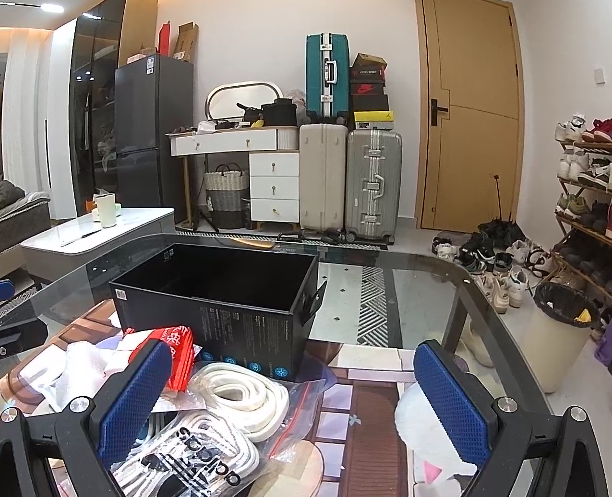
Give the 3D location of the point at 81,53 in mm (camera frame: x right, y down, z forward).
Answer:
(-2186, -1993, 1772)

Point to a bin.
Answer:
(560, 326)

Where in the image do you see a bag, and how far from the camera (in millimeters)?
[238,396], 197 millimeters

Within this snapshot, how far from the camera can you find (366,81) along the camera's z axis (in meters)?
1.711

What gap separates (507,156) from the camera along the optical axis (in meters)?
1.903

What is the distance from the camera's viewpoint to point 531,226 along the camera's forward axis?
5.892 feet

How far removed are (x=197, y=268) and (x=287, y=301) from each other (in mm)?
115

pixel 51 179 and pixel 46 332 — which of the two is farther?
pixel 51 179

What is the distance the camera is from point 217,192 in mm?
2079

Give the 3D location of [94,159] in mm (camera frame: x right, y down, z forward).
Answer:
(-1982, -872, 2170)

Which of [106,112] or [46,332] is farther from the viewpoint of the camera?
[106,112]

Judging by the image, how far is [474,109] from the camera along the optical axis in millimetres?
1855

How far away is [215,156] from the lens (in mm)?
2326

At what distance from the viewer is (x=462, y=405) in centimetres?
6.6

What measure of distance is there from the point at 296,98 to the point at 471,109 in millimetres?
1361

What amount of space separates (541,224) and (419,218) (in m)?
1.017

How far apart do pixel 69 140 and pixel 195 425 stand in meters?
3.279

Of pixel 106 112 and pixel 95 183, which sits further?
pixel 95 183

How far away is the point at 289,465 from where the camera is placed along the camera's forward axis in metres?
0.152
